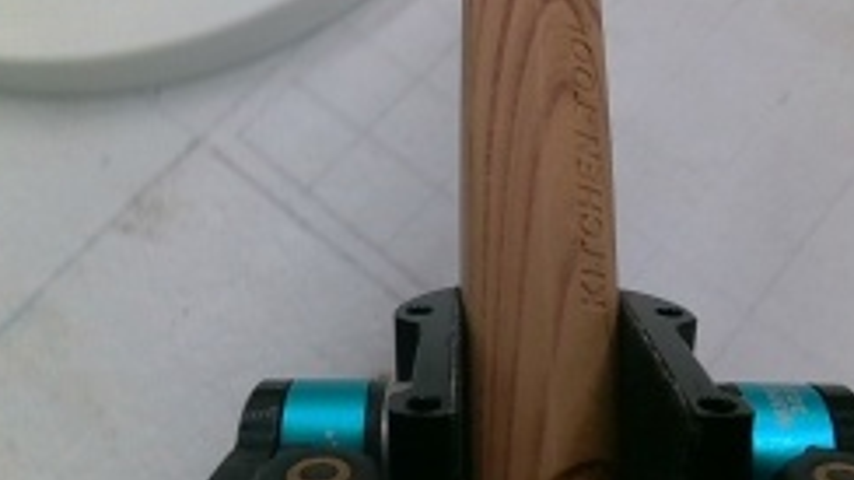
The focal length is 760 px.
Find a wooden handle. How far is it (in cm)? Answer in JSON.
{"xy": [540, 289], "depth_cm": 8.9}
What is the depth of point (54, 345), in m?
0.17
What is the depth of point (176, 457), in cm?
15.6
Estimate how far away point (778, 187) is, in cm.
17.0
